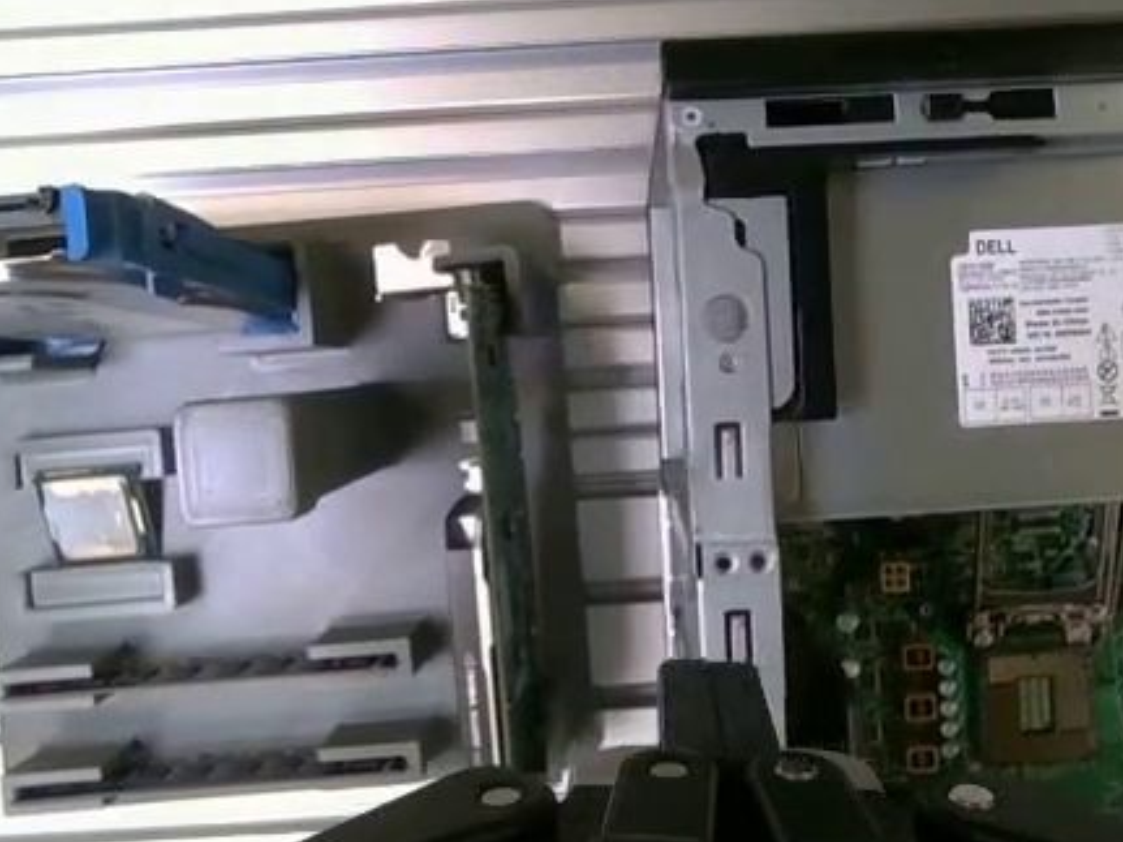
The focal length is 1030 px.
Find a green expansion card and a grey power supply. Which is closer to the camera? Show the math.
Green expansion card: at (498, 496), depth ≈ 31.5 cm
Grey power supply: at (1106, 353), depth ≈ 22.4 cm
Depths: 22.4 < 31.5
Closer to the camera: grey power supply
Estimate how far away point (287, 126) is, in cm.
37.7
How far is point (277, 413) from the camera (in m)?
0.235
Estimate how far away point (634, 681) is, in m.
0.380
